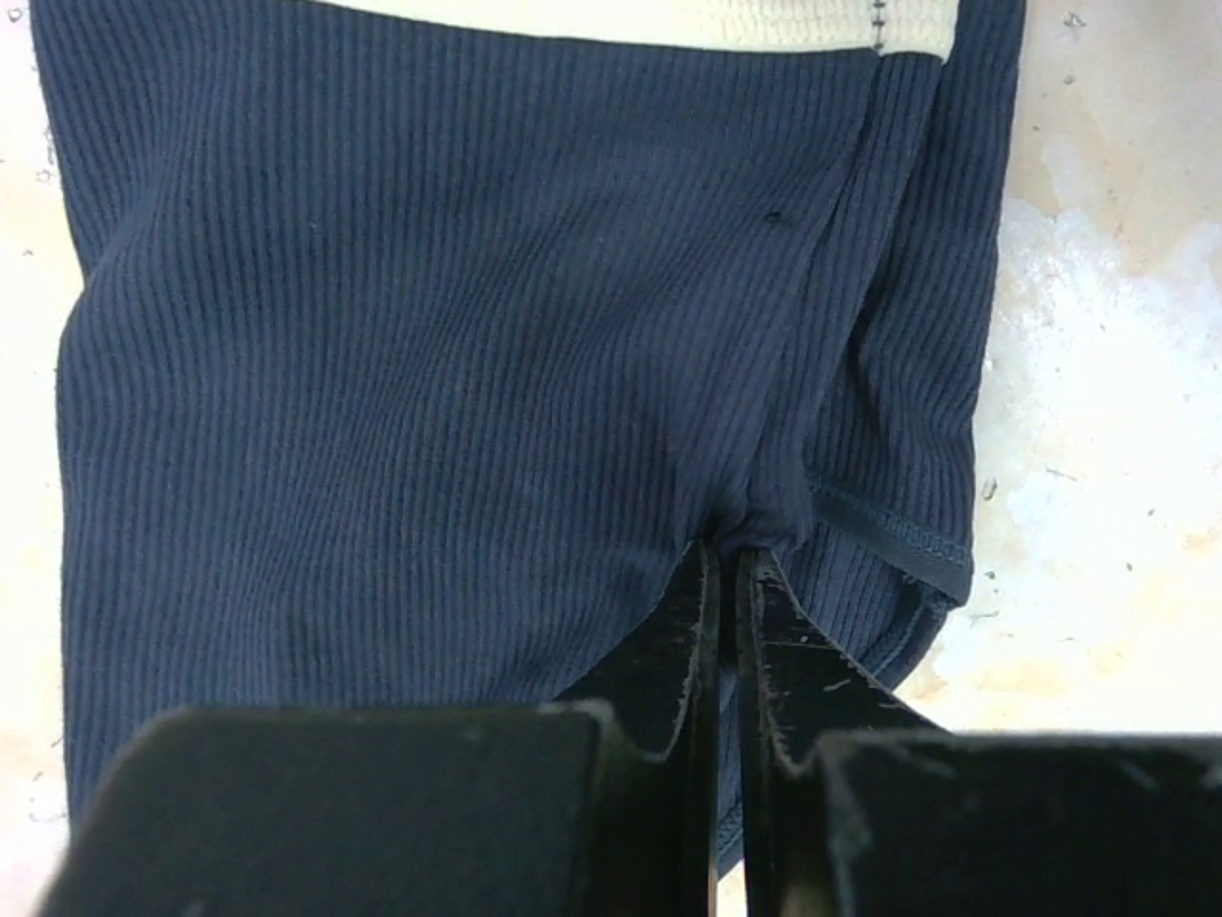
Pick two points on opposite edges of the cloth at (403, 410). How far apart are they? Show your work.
Actual size ≈ 16.2 cm
Edges: (58, 410), (972, 410)
Apparent size = 972 - 58 = 914 px
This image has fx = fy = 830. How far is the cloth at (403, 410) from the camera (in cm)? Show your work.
Depth = focal length · actual size / apparent size = 830 · 16.2 / 914 = 14.7 cm
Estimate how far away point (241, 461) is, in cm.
14.9
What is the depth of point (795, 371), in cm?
14.1
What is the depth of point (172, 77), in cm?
13.8
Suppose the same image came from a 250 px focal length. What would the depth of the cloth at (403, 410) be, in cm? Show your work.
Depth = focal length · actual size / apparent size = 250 · 16.2 / 914 = 4.4 cm
